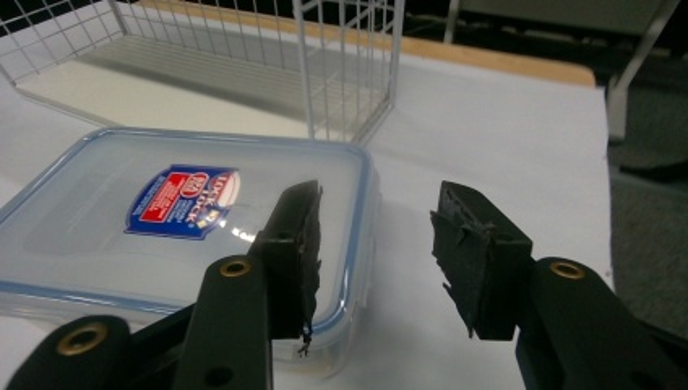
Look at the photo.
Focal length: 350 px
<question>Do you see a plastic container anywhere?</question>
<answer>yes</answer>
